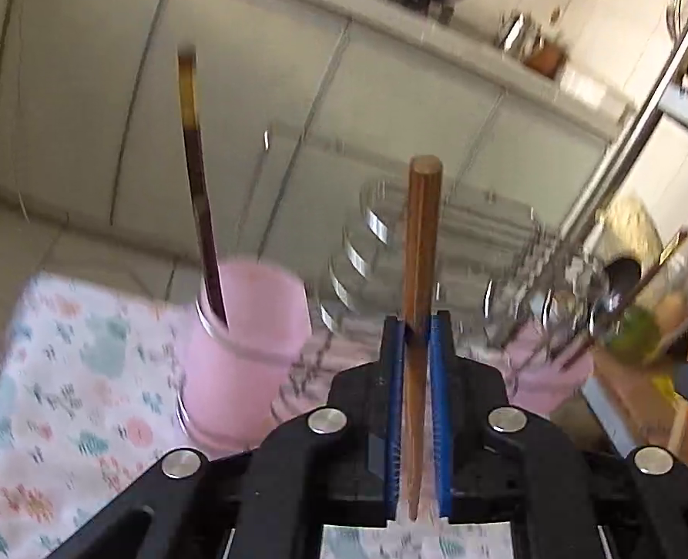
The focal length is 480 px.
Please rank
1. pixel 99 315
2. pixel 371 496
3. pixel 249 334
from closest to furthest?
pixel 371 496 < pixel 249 334 < pixel 99 315

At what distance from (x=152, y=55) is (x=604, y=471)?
3.386 feet

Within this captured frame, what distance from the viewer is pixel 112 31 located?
811 millimetres

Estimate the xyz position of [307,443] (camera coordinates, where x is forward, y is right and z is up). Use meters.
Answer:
(0.081, -0.007, -0.029)

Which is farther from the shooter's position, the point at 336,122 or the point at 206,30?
the point at 336,122

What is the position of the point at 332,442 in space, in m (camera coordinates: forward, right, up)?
(0.082, -0.003, -0.029)

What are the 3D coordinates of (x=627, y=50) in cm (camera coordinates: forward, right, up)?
(106.4, 80.3, 64.2)

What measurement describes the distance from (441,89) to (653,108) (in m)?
0.516

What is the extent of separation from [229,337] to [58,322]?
0.742ft

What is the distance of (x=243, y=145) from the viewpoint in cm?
101.5

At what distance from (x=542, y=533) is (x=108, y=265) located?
1.198 m

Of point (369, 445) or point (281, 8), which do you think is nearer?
point (369, 445)

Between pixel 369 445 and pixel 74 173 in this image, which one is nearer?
pixel 369 445

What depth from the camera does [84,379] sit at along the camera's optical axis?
32.8 cm

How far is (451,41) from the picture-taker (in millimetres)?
897

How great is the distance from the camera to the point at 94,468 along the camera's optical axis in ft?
0.924

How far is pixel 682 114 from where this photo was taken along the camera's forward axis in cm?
50.2

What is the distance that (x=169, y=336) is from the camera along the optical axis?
15.80 inches

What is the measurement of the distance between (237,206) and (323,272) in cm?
29.5

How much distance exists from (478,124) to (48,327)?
0.982 meters

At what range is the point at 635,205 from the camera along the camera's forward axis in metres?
0.614

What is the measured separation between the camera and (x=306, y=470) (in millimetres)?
75

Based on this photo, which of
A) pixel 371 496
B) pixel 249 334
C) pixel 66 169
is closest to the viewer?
pixel 371 496
